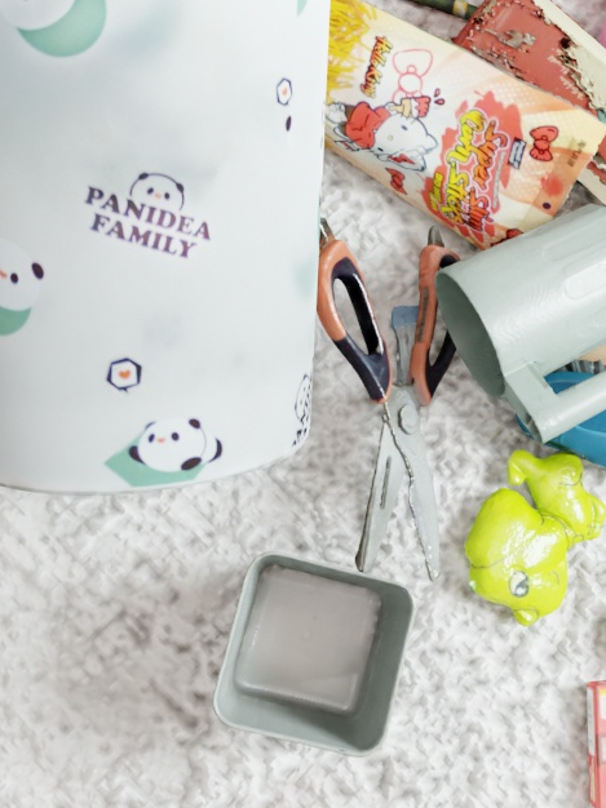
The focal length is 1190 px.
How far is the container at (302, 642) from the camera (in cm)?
65.4
